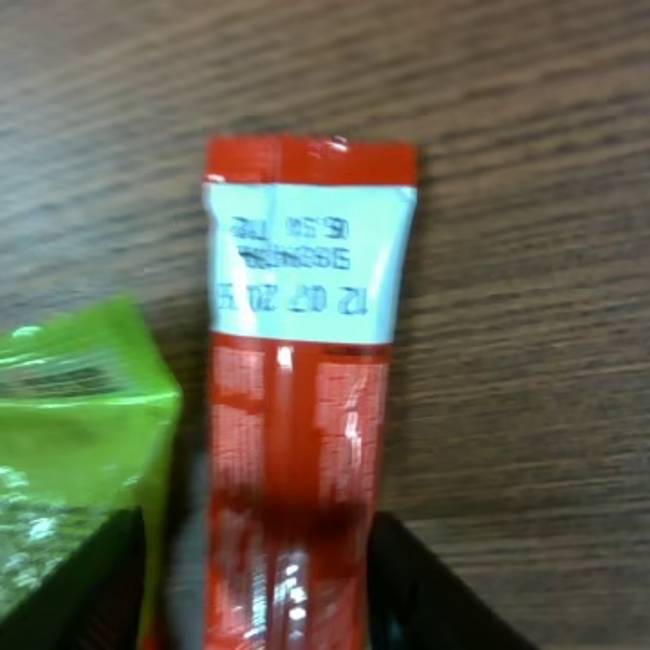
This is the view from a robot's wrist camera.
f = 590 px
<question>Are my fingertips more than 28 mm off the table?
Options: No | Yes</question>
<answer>No</answer>
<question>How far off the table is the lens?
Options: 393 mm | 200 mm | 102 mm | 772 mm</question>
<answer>102 mm</answer>
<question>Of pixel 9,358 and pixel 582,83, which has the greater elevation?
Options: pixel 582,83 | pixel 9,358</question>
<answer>pixel 9,358</answer>
